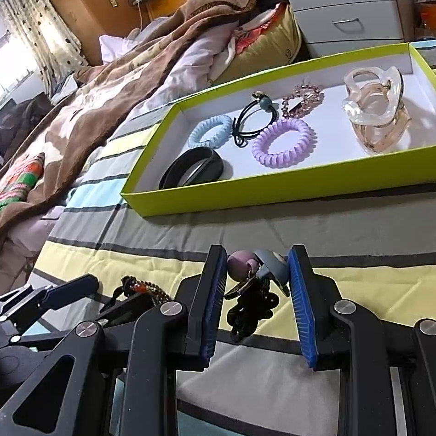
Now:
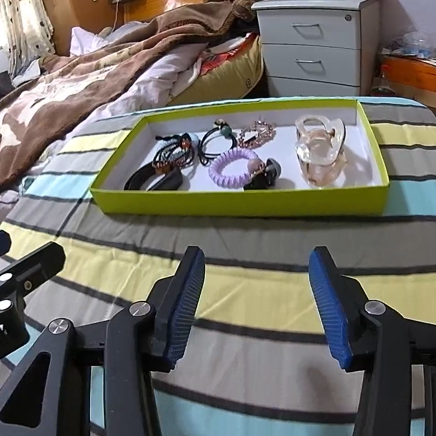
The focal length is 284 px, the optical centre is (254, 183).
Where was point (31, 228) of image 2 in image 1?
[72, 243]
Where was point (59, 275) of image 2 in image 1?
[98, 292]
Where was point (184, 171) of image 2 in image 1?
[224, 156]
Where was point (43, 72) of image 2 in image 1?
[80, 85]
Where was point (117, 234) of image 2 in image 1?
[157, 240]
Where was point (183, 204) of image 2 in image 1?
[225, 195]
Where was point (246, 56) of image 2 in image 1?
[280, 27]
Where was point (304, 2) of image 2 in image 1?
out of view
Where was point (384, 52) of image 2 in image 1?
[420, 0]
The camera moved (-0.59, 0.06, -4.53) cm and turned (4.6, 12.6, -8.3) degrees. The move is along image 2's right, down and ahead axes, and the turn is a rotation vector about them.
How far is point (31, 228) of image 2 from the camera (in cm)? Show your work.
In image 1: (72, 243)
Lens distortion: too large to triangulate
Depth ≈ 26.5 cm
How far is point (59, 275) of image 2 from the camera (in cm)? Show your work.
In image 1: (98, 292)
Lens distortion: too large to triangulate
Depth ≈ 21.1 cm
